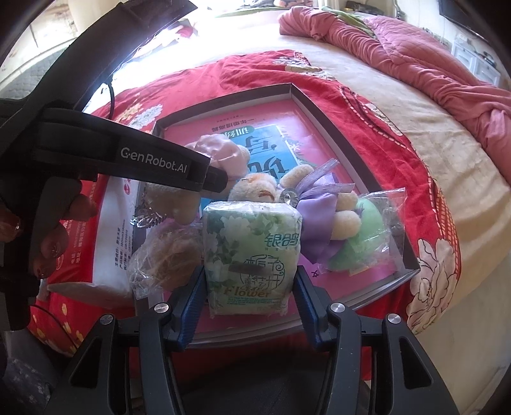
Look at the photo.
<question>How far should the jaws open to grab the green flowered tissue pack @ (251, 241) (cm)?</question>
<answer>Around 5.1 centimeters.</answer>
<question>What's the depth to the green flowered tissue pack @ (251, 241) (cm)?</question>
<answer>Around 9.9 centimeters.</answer>
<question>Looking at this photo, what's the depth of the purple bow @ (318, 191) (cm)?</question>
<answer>Around 12.1 centimeters.</answer>
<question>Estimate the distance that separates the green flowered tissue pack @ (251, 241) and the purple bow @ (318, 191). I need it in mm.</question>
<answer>Around 56 millimeters.</answer>
